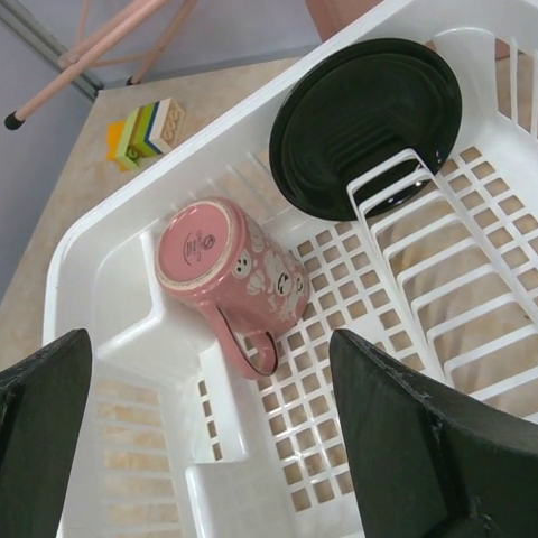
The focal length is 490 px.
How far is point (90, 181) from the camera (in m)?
0.720
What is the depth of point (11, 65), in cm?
75.3
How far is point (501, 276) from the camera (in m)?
0.347
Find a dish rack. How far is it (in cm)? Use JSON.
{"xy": [518, 283], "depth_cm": 34.3}
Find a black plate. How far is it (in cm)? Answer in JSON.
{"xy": [372, 105], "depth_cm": 36.2}
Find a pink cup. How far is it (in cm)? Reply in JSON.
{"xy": [228, 271], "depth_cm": 34.6}
